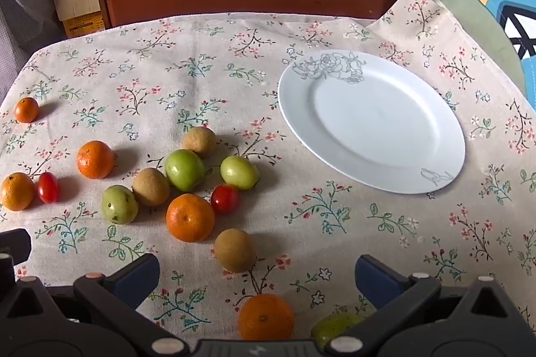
The red cherry tomato at (225, 196) — how wide is it in reality? (in millimetres) Answer: 20 millimetres.
Tell me which of the oval green fruit at (332, 326) and the red cherry tomato at (225, 196) is more distant from the lens. Answer: The red cherry tomato.
Checking: how far is the white plate from my camera right now? (in millimetres) Answer: 285 millimetres.
In three-dimensional space, how far apart are the oval green fruit at (332, 326) and the red cherry tomato at (225, 196)? (in millimetres) Answer: 112 millimetres.
